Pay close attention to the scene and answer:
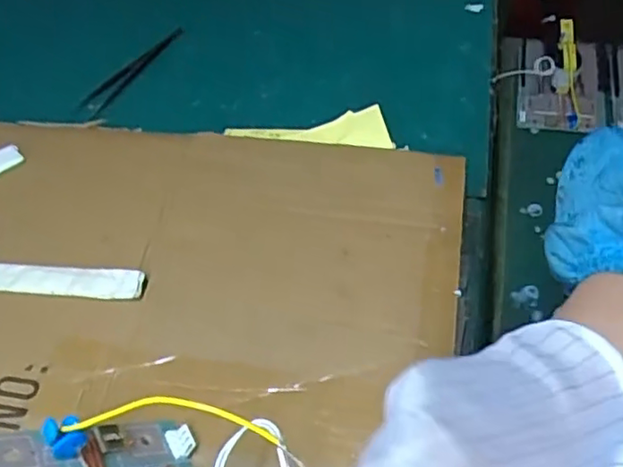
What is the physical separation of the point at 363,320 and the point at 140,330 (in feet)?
0.439

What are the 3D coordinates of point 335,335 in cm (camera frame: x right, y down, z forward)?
(1.4, 5.9, 36.2)

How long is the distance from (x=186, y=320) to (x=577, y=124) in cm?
64.7

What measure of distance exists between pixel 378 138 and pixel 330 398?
0.202m

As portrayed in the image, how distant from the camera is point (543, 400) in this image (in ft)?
0.854

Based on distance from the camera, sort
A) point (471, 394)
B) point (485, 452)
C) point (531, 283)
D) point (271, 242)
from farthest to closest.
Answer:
point (531, 283)
point (271, 242)
point (471, 394)
point (485, 452)

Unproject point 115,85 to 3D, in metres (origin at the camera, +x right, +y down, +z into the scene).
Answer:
(-0.170, -0.128, 0.540)

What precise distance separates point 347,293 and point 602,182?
0.520 ft

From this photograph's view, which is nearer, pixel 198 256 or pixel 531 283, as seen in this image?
pixel 198 256

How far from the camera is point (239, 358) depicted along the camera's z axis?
361 millimetres

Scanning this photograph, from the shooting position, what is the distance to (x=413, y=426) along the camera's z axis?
0.252 meters

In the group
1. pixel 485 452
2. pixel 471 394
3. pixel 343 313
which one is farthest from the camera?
pixel 343 313

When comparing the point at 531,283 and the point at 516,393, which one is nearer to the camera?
the point at 516,393

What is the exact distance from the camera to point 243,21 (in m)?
0.845

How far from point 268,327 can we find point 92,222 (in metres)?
0.154

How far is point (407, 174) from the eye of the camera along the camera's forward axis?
1.414ft

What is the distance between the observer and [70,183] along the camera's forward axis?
0.451 meters

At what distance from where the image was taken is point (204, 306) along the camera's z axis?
381 mm

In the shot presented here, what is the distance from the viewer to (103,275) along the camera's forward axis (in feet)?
1.286

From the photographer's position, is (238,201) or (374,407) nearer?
(374,407)

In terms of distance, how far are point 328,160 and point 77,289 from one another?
0.618ft

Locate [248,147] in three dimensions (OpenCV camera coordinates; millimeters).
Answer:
(-47, -64, 463)

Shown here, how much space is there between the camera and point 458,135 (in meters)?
0.473
